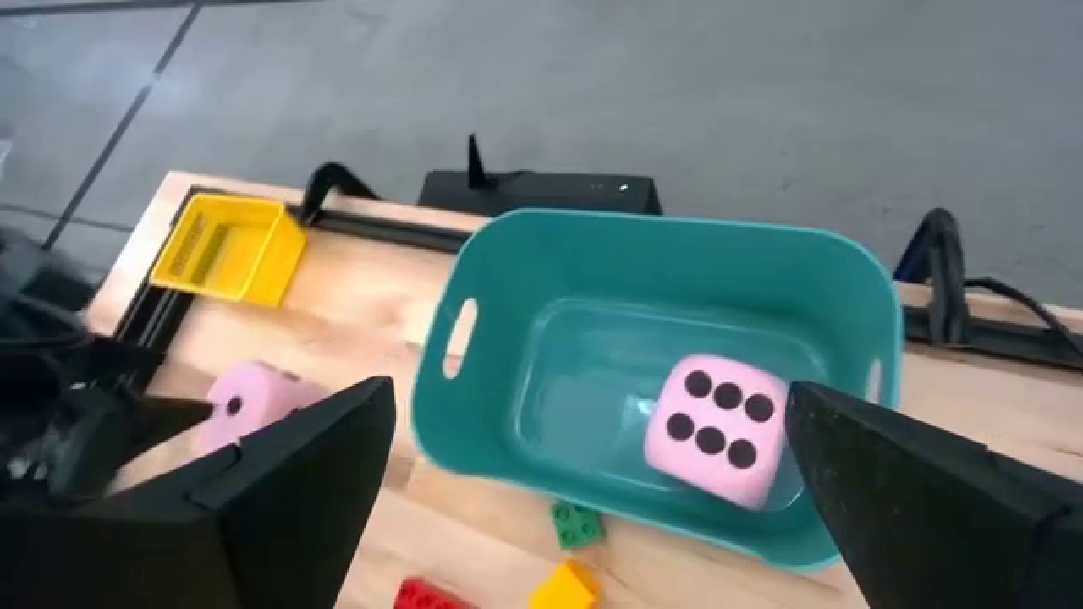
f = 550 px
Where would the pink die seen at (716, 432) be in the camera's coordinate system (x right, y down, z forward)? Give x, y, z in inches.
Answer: 4.2, 3.0, 13.1
